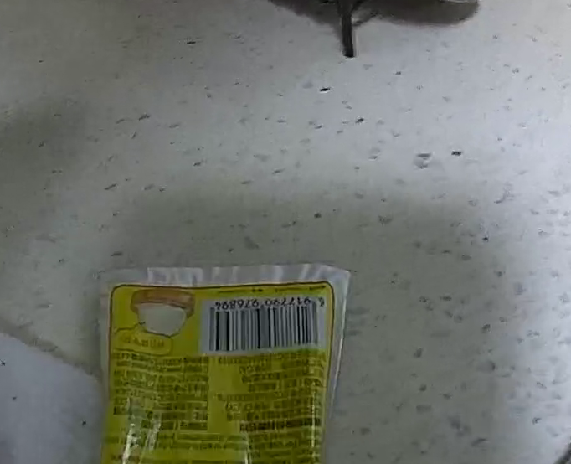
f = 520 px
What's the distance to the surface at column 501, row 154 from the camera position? 7.0 inches
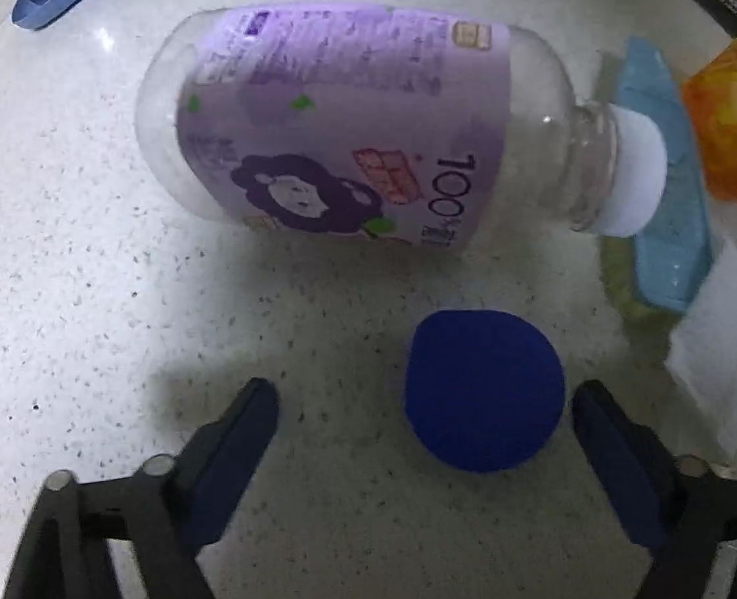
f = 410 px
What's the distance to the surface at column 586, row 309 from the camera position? 4.6 inches
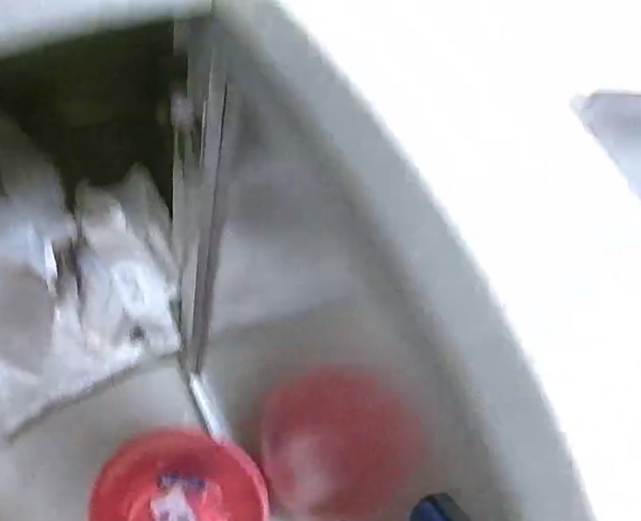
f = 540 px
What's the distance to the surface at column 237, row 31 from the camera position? 10.1 inches
